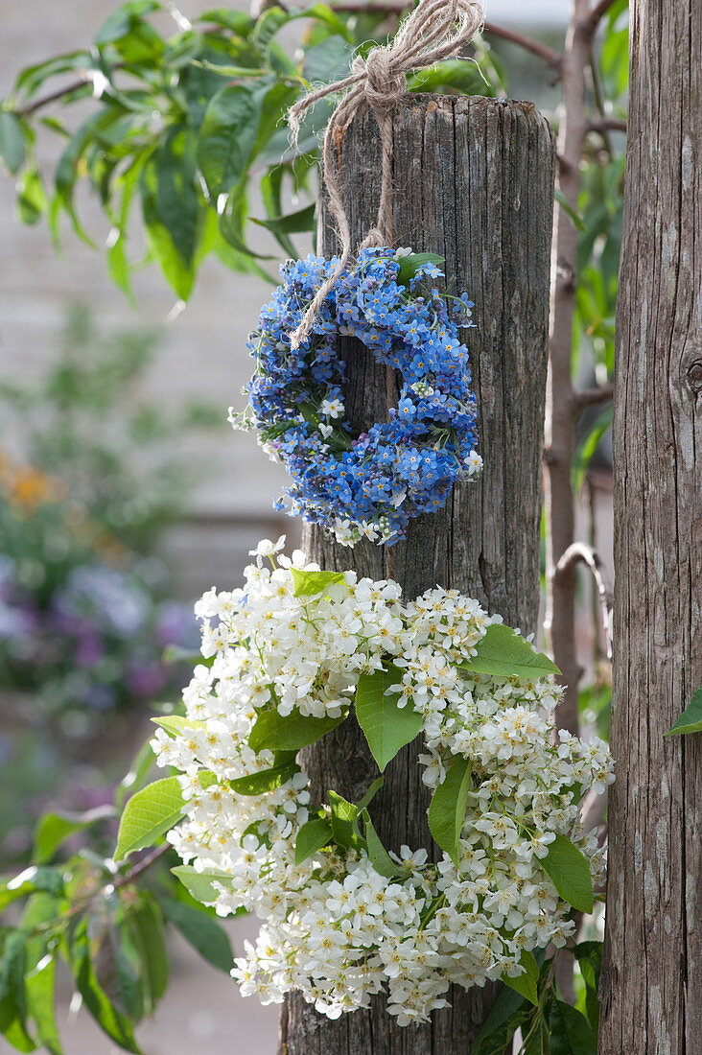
Comparing the white flower wreath seen at [335, 844] with the green leaf seen at [174, 207], the object at greater depth is the green leaf.
Comparing pixel [699, 868] with the narrow green leaf seen at [230, 134], the object at greater depth is the narrow green leaf seen at [230, 134].
The estimated distance from the white flower wreath seen at [335, 844] to pixel [440, 902] is 5.1cm.
The blue flower wreath seen at [316, 404] appears at a camera distance of 63.2cm.
The actual distance between the narrow green leaf seen at [230, 134] and the green leaf seen at [174, 207] is close to 11.9cm.
